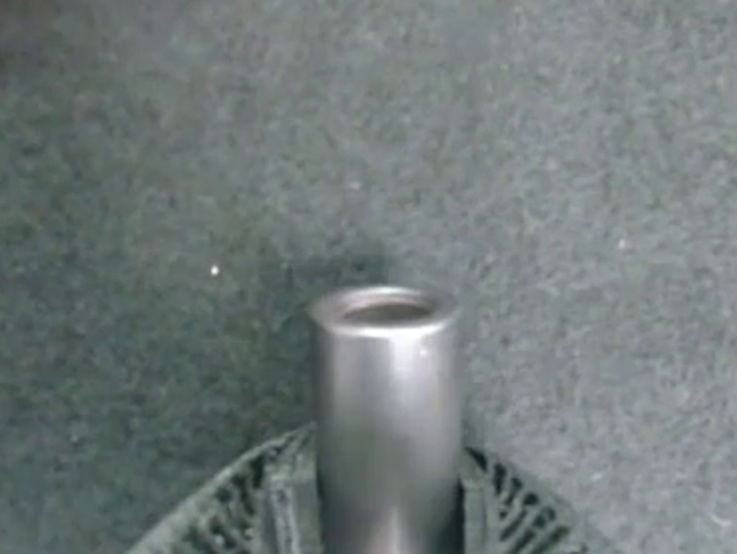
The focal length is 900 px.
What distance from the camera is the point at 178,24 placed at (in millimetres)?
138

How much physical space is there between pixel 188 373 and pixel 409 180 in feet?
0.139

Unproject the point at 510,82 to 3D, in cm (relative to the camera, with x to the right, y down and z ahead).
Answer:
(2.1, -2.9, 13.4)

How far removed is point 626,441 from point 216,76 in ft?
0.263

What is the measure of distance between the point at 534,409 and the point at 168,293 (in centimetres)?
5.5

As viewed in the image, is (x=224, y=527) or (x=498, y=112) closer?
(x=224, y=527)

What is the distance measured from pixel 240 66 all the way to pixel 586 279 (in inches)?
2.36

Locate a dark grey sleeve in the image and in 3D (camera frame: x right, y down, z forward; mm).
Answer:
(383, 429), at (2, 19, 109)

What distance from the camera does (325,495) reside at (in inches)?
4.53

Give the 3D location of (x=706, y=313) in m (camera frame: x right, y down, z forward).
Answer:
(0.049, 0.005, 0.128)

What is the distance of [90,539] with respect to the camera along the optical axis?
0.126 m

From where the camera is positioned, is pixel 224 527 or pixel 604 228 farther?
pixel 604 228

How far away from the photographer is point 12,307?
0.132 m

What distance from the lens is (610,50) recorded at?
13.4 centimetres

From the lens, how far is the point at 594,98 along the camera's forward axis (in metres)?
0.133

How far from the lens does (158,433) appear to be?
0.422 feet

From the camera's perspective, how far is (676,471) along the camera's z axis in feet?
0.407
